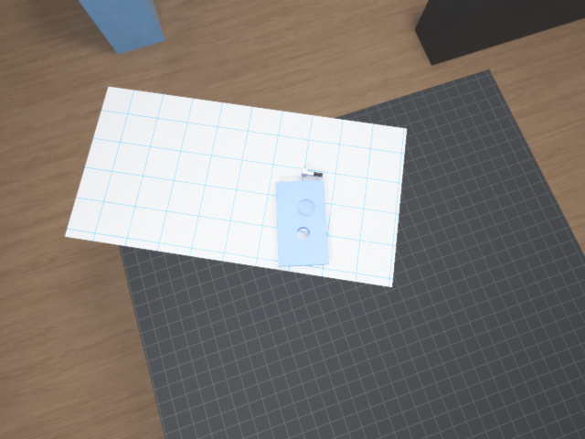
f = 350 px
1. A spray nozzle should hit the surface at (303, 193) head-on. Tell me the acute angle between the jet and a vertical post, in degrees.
0
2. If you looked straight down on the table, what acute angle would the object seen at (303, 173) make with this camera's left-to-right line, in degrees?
9
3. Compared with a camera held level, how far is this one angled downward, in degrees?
78
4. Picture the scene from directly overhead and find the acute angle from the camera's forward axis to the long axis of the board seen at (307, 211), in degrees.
3
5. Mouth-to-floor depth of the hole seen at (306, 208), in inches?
0.2
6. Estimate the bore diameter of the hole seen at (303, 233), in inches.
0.9
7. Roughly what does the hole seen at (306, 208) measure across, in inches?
1.2
